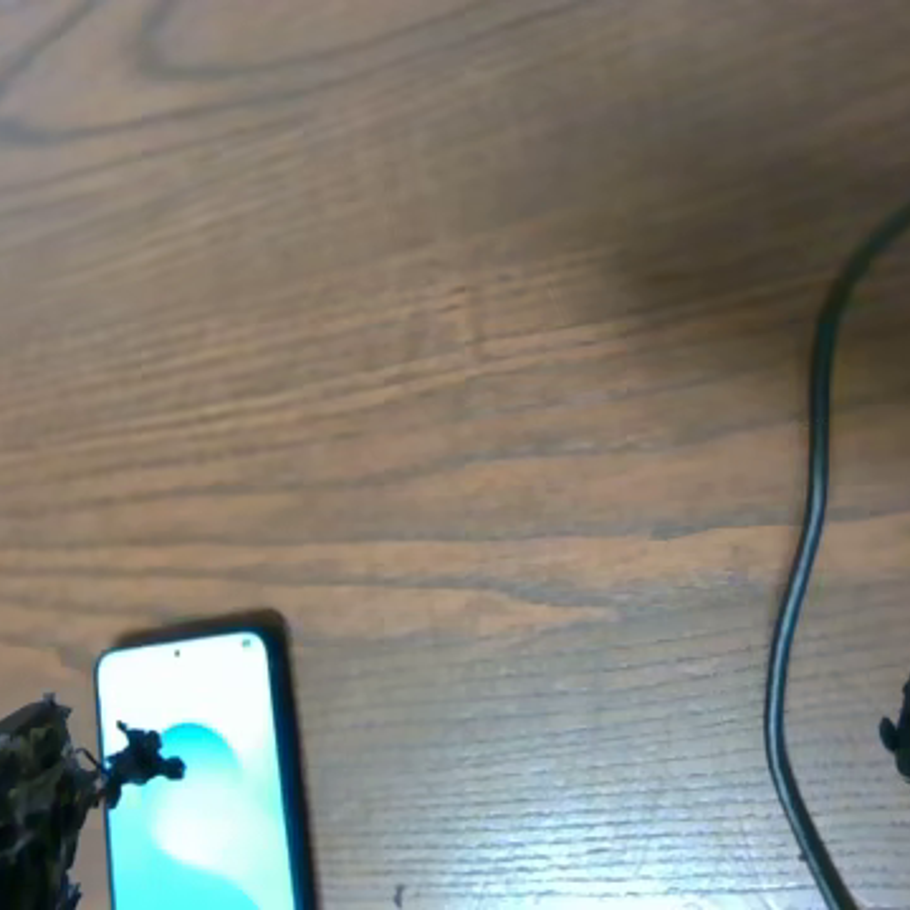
**Question:** I need the distance from the fingertips to the phone. Roughly is fine.
**Answer:** Approximately 207 mm.

